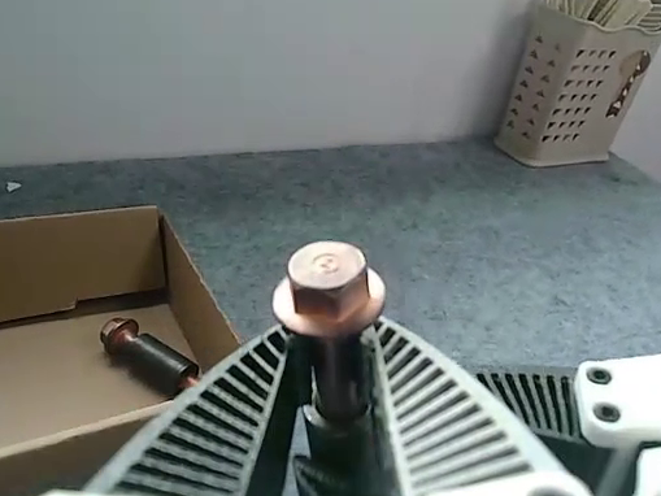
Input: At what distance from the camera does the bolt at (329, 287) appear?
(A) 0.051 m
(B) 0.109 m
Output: B
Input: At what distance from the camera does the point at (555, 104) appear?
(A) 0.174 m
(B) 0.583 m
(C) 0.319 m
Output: B
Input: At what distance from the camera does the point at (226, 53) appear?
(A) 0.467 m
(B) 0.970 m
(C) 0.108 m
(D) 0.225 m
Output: A
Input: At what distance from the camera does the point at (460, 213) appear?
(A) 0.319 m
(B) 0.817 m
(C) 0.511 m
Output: C
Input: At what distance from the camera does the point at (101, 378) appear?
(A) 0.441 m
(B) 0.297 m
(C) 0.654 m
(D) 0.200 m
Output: B
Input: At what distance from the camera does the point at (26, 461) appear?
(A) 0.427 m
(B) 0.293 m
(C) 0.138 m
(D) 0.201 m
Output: D
